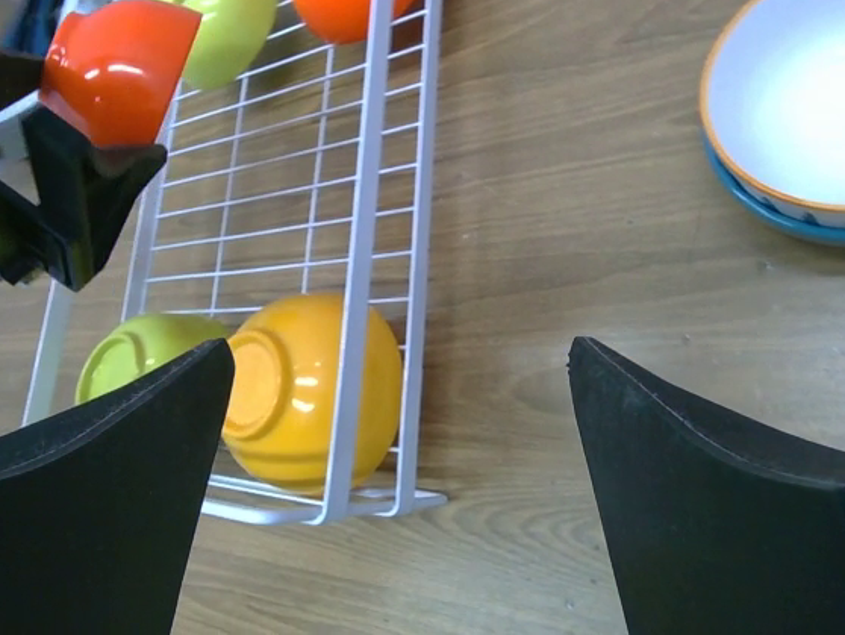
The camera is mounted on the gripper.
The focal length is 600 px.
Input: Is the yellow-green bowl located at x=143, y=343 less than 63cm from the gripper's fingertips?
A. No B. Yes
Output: B.
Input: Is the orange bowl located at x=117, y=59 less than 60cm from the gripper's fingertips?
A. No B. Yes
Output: B.
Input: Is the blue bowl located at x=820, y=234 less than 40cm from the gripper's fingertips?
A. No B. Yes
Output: B.
